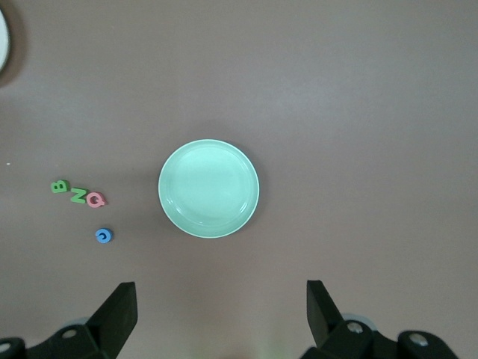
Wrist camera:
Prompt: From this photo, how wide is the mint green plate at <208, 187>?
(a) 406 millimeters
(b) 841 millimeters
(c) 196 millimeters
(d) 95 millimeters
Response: (c) 196 millimeters

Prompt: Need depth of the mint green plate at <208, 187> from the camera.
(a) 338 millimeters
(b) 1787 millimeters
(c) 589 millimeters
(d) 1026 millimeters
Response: (c) 589 millimeters

